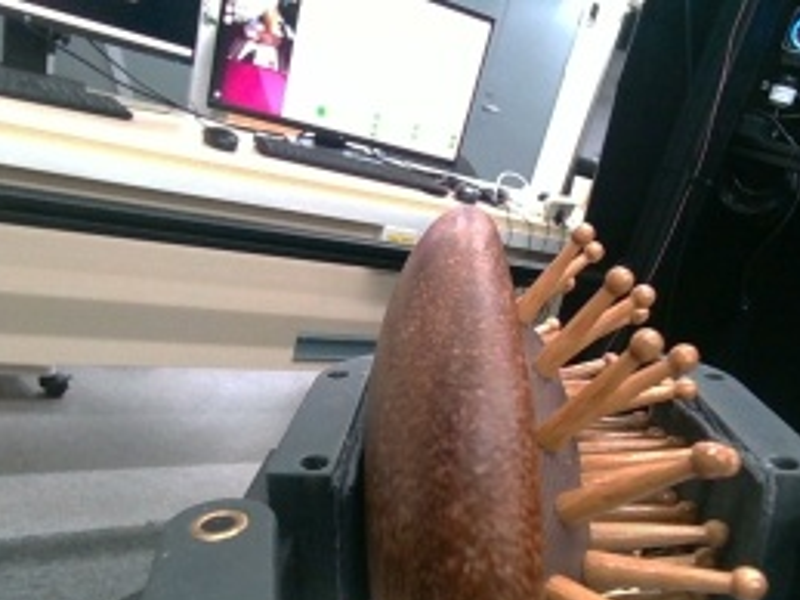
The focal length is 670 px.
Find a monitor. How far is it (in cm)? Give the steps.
Pixel: (356, 69)
Edges: (217, 33), (474, 90)
Size in the image = sqrt((474 - 217)^2 + (90 - 33)^2) = 263 px
True size: about 59.3 cm
Distance = focal length * true size / size in the image = 670 * 59.3 / 263 = 151.1 cm
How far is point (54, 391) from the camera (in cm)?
164.3
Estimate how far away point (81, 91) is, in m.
1.33
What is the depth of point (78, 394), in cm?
169.1
